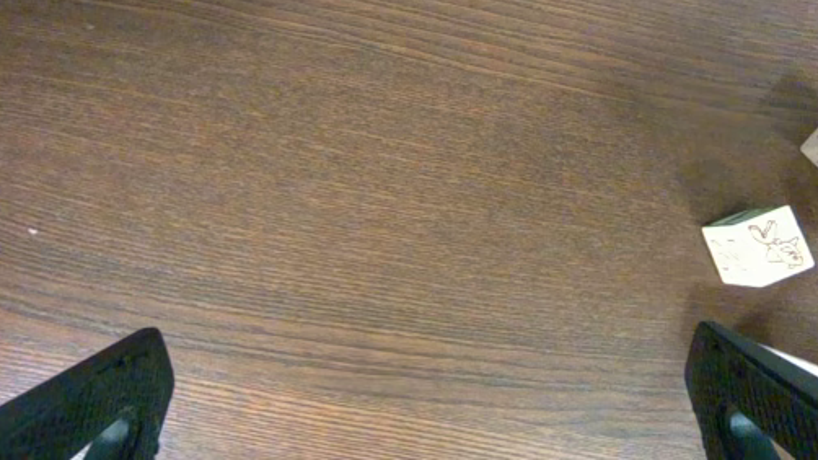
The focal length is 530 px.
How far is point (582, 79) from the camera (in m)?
0.284
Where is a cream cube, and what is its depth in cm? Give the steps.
Pixel: (755, 240)
Opposite edges: (744, 213), (772, 283)
Size in the image = sqrt((772 - 744)^2 + (283 - 213)^2) = 75 px
Physical size: about 3.4 cm
Distance = focal length * physical size / size in the image = 530 * 3.4 / 75 = 24.0 cm
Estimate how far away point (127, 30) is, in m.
0.278
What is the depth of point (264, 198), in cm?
26.7
